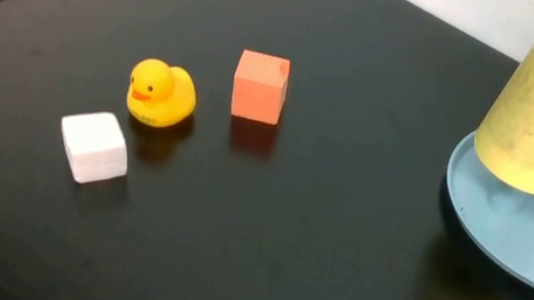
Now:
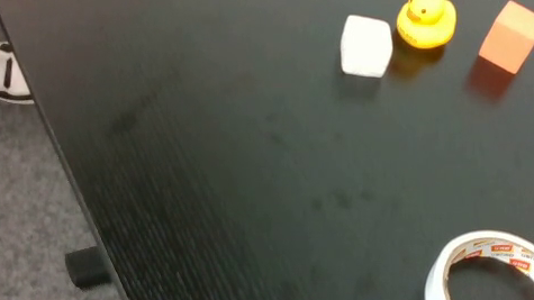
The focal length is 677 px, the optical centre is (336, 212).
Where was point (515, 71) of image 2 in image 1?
[275, 121]
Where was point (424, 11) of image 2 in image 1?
[151, 89]
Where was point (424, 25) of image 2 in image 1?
[157, 102]
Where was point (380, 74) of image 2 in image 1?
[123, 172]
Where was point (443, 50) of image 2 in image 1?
[192, 119]
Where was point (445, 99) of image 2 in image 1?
[208, 175]
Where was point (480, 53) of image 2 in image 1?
[233, 112]
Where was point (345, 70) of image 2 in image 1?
[79, 179]
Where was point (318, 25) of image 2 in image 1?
[33, 134]
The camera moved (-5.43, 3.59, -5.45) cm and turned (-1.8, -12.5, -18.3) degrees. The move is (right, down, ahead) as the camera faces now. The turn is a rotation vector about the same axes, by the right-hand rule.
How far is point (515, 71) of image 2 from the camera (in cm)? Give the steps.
In image 1: (275, 121)
Lens distortion: small
Without the rotation = (275, 121) rotated by (1.8, 12.5, 18.3) degrees = (457, 108)
Parallax in x = 457 − 515 = -58 px
Pixels from centre = 457 − 336 = 121 px
Depth = (focal length × move right − pixels from centre × move ahead) / parallax = (677 × (-5.43) − 121 × (-5.45)) / (-58) = (-3676.11 − (-659.45)) / (-58) = -3016.66 / (-58) = 52.0 cm
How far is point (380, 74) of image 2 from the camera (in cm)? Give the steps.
In image 1: (123, 172)
Lens distortion: small
Without the rotation = (123, 172) rotated by (1.8, 12.5, 18.3) degrees = (300, 113)
Parallax in x = 300 − 380 = -80 px
Pixels from centre = 300 − 336 = -36 px
Depth = (focal length × move right − pixels from centre × move ahead) / parallax = (677 × (-5.43) − (-36) × (-5.45)) / (-80) = (-3676.11 − 196.2) / (-80) = -3872.31 / (-80) = 48.4 cm
